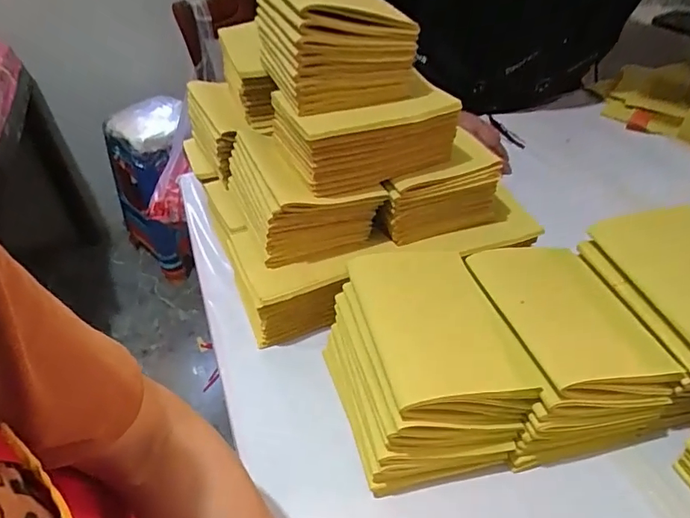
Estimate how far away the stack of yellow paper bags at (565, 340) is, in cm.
45.0
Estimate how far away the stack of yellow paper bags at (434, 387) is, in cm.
43.9
